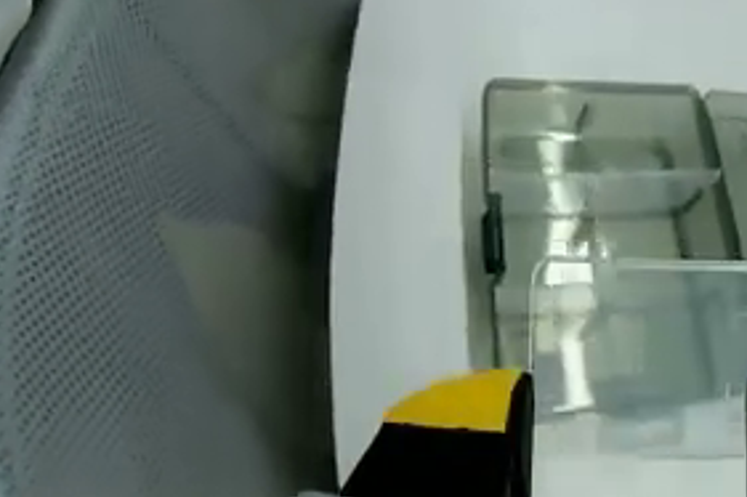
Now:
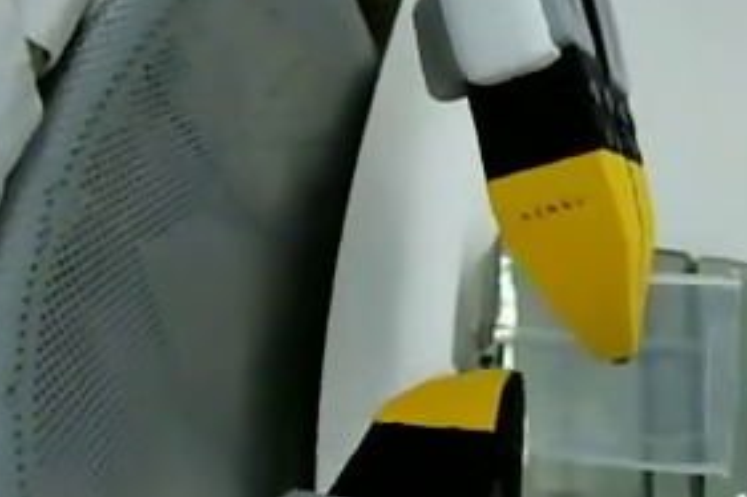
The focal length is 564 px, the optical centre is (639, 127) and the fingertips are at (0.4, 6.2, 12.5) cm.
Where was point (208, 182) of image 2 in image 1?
[199, 96]
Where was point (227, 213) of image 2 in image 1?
[220, 126]
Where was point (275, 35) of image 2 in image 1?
out of view
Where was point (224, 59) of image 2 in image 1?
out of view
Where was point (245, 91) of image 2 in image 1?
[227, 11]
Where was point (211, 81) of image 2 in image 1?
[191, 0]
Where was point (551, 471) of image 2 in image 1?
[589, 353]
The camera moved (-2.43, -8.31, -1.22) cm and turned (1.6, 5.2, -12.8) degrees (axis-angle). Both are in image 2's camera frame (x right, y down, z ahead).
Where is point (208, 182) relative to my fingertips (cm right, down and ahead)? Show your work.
Same point in image 1: (199, 96)
Lens distortion: too large to triangulate
Estimated depth ≈ 20.5 cm
Right of the camera ≈ -20.0 cm
Down from the camera ≈ 2.6 cm
From the fingertips = (right, down, depth) − fingertips = (-20.0, 2.6, 20.5) − (0.4, 6.2, 12.5) = (-20.4, -3.6, 8.0) cm
Is that point where the fingertips would close? no
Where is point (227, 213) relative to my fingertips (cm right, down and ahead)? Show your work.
Same point in image 1: (220, 126)
Lens distortion: too large to triangulate
Estimated depth ≈ 22.0 cm
Right of the camera ≈ -20.2 cm
Down from the camera ≈ 4.3 cm
From the fingertips = (right, down, depth) − fingertips = (-20.2, 4.3, 22.0) − (0.4, 6.2, 12.5) = (-20.6, -1.9, 9.5) cm
Is that point where the fingertips would close? no
